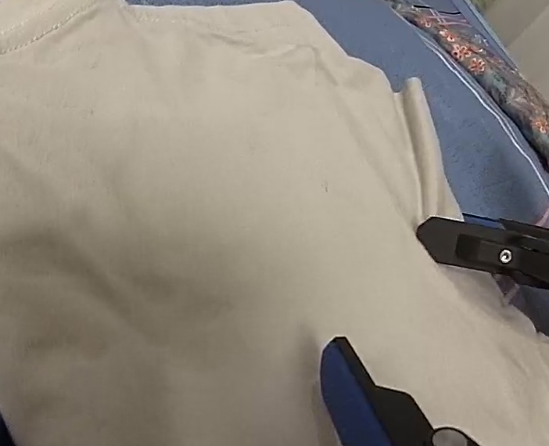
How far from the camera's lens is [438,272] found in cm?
18.7

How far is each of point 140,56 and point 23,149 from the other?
0.067 m

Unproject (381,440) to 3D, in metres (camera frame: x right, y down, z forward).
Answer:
(0.021, 0.040, 0.083)

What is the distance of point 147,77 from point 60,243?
0.256ft

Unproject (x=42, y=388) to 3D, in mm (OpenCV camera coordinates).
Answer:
(-45, 34, 85)

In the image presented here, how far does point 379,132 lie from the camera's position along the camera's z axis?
21.9 centimetres

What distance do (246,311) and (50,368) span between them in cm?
5.6

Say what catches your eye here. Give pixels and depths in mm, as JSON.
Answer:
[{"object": "cream T-shirt", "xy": [163, 215], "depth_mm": 131}, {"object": "floral cloth", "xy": [493, 66], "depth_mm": 429}]

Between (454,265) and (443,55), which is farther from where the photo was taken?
(443,55)

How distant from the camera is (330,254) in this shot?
158 millimetres

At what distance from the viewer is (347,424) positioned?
10.1cm

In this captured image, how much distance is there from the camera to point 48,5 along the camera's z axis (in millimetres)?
142

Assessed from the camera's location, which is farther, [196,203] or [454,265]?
[454,265]

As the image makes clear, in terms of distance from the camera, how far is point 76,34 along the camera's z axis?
0.147 m

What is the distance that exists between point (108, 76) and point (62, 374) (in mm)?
100

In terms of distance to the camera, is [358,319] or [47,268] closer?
[47,268]

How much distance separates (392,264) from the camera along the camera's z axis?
0.173 meters

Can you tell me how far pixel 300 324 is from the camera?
0.136 meters
